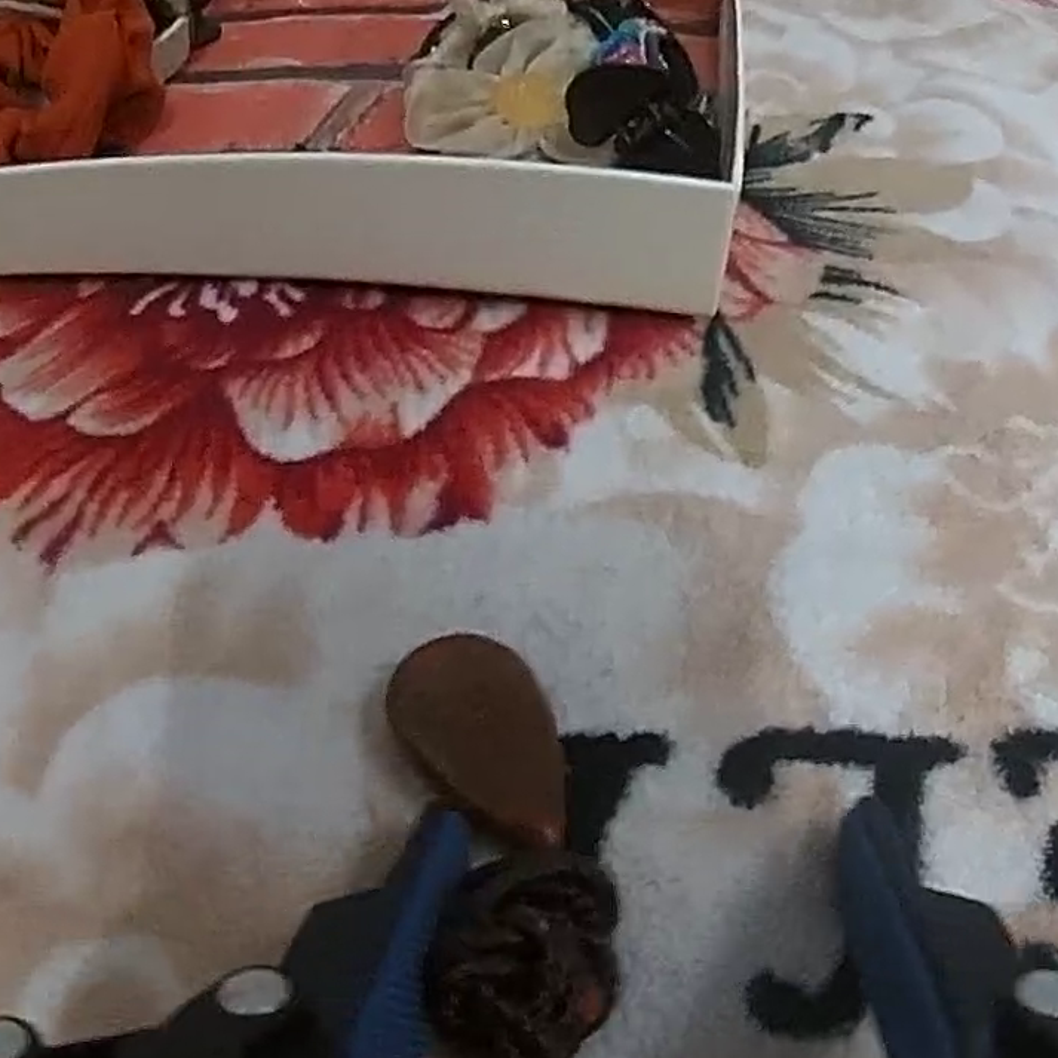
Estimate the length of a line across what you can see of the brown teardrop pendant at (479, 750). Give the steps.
True size ~ 2.2 cm
Edge pixels: (420, 777), (556, 716)
Size in the image = sqrt((556 - 420)**2 + (777 - 716)**2) = 149 px
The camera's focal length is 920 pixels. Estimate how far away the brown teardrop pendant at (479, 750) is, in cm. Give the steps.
Depth = focal length * true size / size in the image = 920 * 2.2 / 149 = 13.6 cm
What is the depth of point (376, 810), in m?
0.126
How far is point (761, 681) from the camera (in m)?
0.146
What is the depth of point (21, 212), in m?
0.179
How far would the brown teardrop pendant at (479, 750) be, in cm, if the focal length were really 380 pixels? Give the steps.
Depth = focal length * true size / size in the image = 380 * 2.2 / 149 = 5.6 cm
